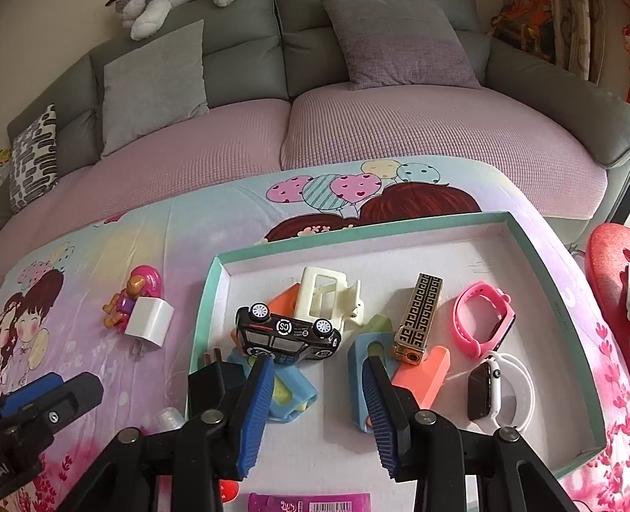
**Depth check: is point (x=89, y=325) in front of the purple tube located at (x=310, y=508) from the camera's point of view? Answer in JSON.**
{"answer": false}

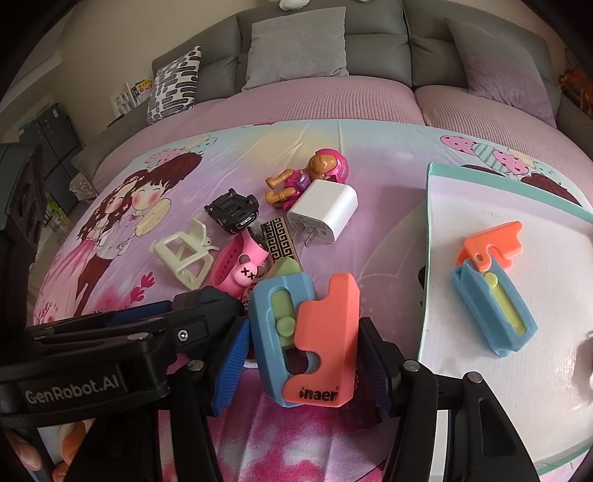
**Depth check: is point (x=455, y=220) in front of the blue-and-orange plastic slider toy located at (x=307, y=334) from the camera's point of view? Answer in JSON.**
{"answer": false}

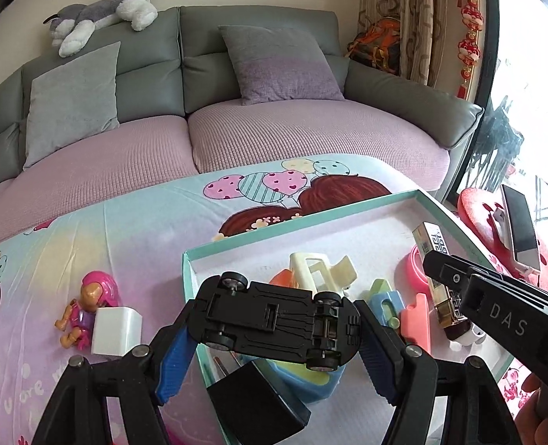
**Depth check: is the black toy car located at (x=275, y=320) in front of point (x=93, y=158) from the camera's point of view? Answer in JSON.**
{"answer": true}

